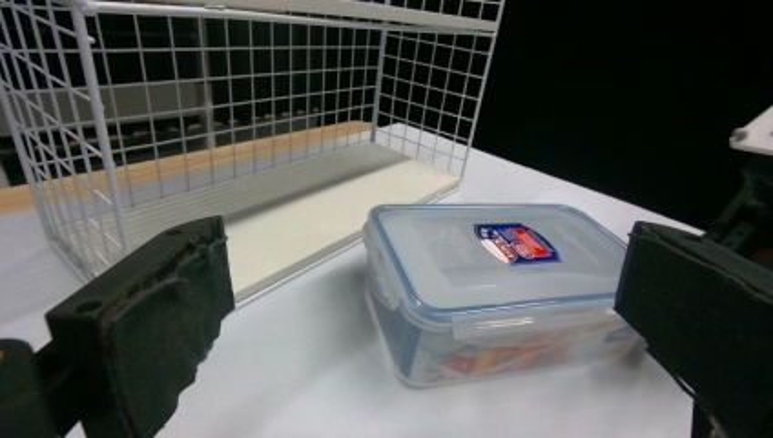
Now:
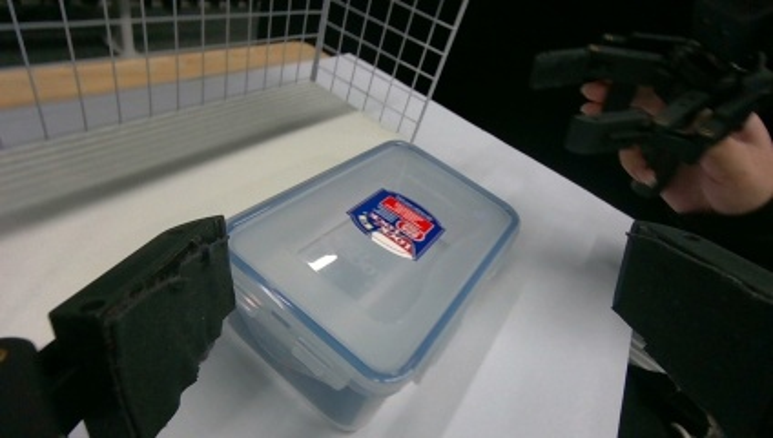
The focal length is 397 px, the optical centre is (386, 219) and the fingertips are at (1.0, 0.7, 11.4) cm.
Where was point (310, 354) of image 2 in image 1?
[387, 282]
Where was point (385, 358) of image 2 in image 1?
[435, 299]
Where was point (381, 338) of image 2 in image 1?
[442, 290]
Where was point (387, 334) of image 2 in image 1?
[448, 290]
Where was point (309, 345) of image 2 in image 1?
[388, 275]
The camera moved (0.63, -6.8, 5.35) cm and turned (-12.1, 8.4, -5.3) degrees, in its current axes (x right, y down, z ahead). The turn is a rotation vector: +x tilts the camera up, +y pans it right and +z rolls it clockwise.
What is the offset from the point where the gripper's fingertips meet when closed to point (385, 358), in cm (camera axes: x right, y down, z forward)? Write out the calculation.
In image 1: (435, 299)
Lens distortion: small
Corrected for the turn = (435, 299) rotated by (12.1, -8.4, 5.3) degrees = (372, 215)
Shift in y = 215 - 358 = -143 px
Pixels from centre = 215 - 219 = -4 px
Depth = (focal length * move down - pixels from centre * move ahead) / shift = (397 * (-6.8) - (-4) * 5.35) / (-143) = (-2699.6 - (-21.4)) / (-143) = -2678.2 / (-143) = 18.7 cm
Right of the camera = (x - centre x) * depth / focal length = (385 - 386) * 18.7 / 397 = 0.0 cm
Down from the camera = (y - centre y) * depth / focal length = (358 - 219) * 18.7 / 397 = 6.5 cm
Offset = (right, down, depth) - fingertips = (0.0, 6.5, 18.7) - (1.0, 0.7, 11.4) = (-1.0, 5.8, 7.3) cm
Between the fingers? no
